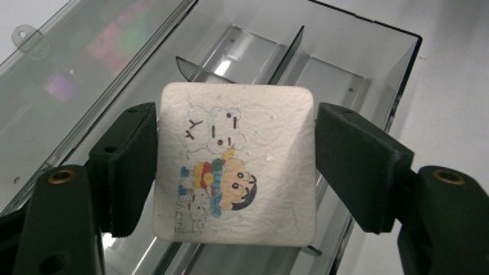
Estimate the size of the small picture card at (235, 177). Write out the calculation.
Real size: about 5.0 cm
Edges: (233, 243), (240, 85)
Apparent size = sqrt((240 - 233)^2 + (243 - 85)^2) = 158 px
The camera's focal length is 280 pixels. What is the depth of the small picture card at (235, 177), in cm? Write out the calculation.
Distance from the camera = focal length * real size / apparent size = 280 * 5.0 / 158 = 8.9 cm
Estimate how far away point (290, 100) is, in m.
0.092
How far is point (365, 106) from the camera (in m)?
0.179
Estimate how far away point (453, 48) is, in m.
0.195
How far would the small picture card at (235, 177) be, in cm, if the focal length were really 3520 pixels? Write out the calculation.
Distance from the camera = focal length * real size / apparent size = 3520 * 5.0 / 158 = 111.4 cm
